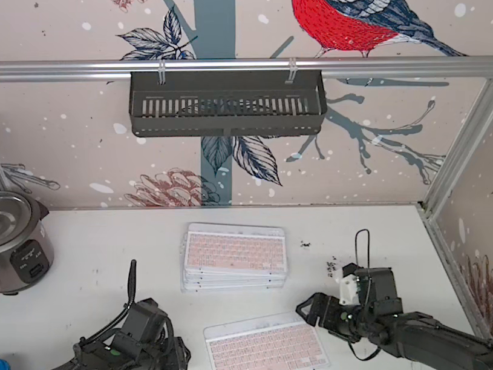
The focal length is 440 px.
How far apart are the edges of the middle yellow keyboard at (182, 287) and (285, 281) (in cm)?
24.8
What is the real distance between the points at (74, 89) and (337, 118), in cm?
63.3
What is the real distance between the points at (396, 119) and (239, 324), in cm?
63.2
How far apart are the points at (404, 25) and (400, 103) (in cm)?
18.3
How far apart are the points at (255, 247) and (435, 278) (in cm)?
45.4
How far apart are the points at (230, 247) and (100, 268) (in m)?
0.329
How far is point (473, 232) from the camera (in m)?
1.096
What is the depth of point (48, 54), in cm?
93.9
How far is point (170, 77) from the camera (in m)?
0.944
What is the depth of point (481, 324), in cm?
105.2
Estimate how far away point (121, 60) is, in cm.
96.8
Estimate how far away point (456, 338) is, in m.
0.579
